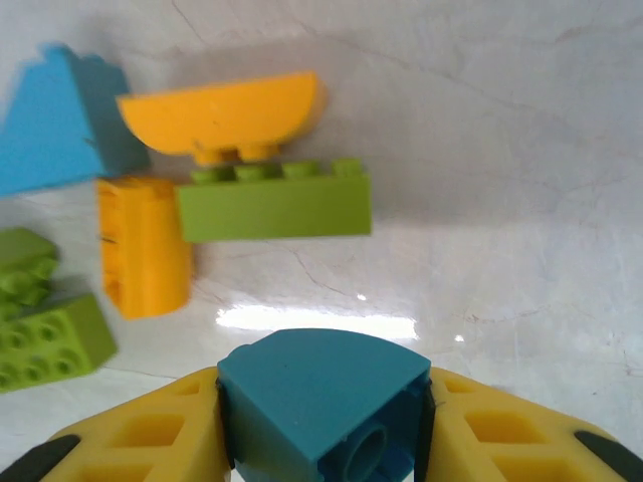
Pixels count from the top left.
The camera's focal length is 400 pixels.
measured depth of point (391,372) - 7.5 cm.
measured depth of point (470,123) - 14.1 cm.
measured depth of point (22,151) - 13.2 cm.
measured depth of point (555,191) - 14.4 cm.
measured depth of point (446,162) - 14.6 cm.
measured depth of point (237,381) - 7.3 cm.
